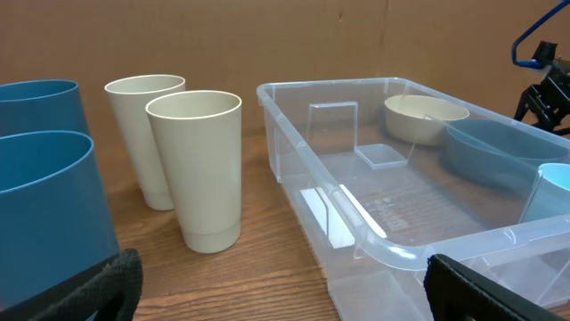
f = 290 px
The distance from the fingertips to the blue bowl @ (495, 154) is 383 mm.
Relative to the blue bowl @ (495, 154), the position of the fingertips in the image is lower.
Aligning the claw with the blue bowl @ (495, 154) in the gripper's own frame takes 267 mm to the right and 81 mm down.
